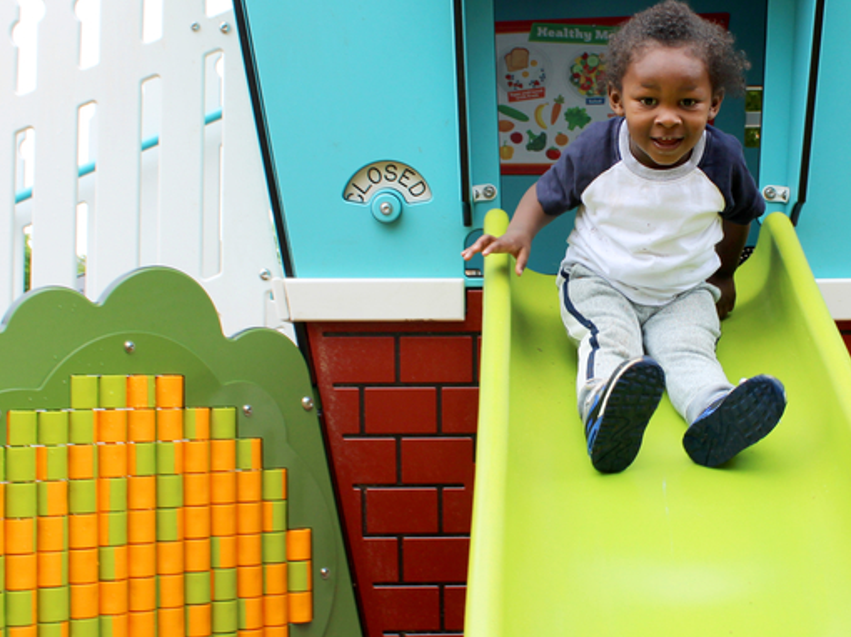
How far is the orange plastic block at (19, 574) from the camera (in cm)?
222.3
